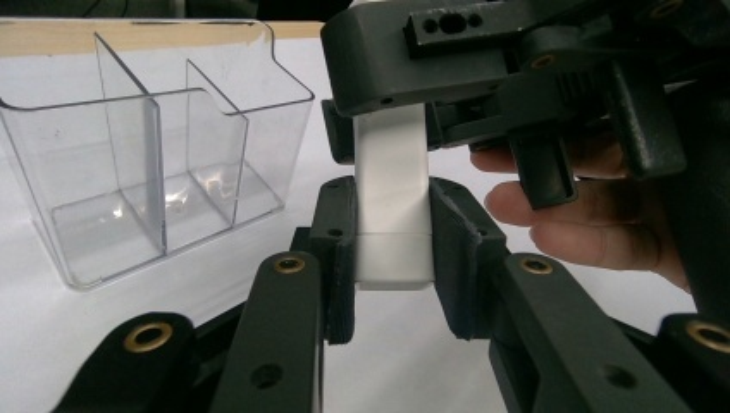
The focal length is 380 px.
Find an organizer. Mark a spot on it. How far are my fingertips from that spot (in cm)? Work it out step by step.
Where the fingertips would meet: pixel (398, 213), depth ≈ 11.2 cm
Organizer: pixel (155, 109), depth ≈ 13.9 cm
Ahead = object depth − fingertip depth = 13.9 − 11.2 = 2.7 cm
Right of the fingertips ≈ -8.8 cm
Down from the fingertips ≈ -3.9 cm
Straight-line distance = √(ahead² + right² + down²) = √(2.7² + (-8.8)² + (-3.9)²) = 10.0 cm
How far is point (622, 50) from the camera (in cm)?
8.9
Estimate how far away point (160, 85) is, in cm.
19.8
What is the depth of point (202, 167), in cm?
17.7
